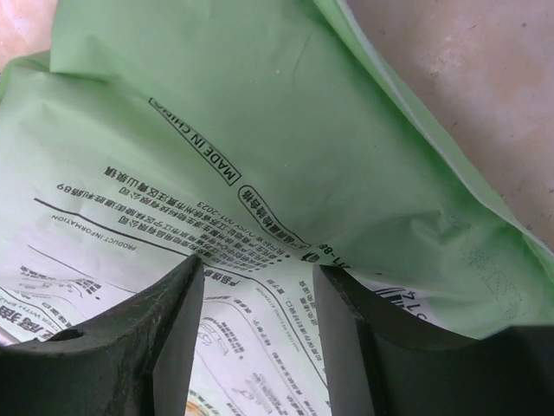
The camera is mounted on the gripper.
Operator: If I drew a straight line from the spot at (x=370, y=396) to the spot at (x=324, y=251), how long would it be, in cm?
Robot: 6.3 centimeters.
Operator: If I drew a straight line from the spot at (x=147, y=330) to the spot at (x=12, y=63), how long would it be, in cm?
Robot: 8.4 centimeters.
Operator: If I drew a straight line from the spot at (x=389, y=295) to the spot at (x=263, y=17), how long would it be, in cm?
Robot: 10.0 centimeters.
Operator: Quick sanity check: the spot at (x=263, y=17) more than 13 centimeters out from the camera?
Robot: No.
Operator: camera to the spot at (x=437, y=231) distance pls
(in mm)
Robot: 122 millimeters.
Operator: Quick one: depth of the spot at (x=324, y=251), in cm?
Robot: 13.3 centimeters.
